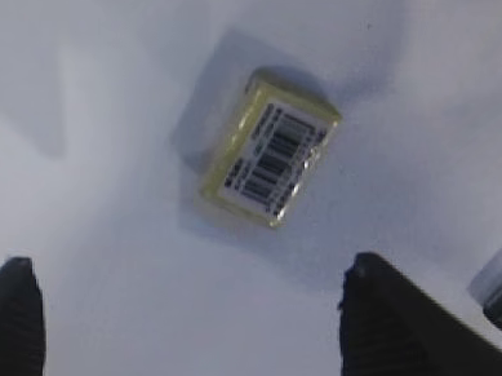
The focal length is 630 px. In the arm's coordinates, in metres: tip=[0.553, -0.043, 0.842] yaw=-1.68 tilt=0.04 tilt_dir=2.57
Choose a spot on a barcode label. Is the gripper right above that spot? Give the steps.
Barcode label: at (271, 163)
Where the gripper would land: (189, 164)
Error right in the picture ≈ 0.019 m
Error up in the picture ≈ 0.006 m
Picture right, in the arm's axes = (cos(yaw), sin(yaw)) = (cos(-1.68), sin(-1.68)) = (-0.109, -0.994)
Picture up, in the arm's axes = (-sin(yaw), cos(yaw)) = (0.994, -0.109)
Move = error right · picture right + error up · picture up = 0.019 · (-0.109, -0.994) + 0.006 · (0.994, -0.109) = (0.004, -0.020) m
Goal = tip + move = (0.553, -0.043) + (0.004, -0.020) = (0.557, -0.063) m
Distance to move = √(0.004² + (-0.020)²) = 0.02040 m
Lined up (within 0.02 m)? 0.02040 ≥ 0.02, so no
